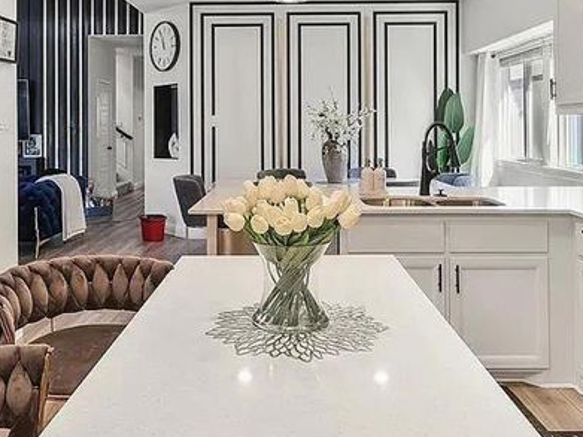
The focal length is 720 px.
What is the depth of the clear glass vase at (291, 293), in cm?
158.7
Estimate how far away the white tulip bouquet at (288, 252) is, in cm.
155.3
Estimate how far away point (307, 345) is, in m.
1.53
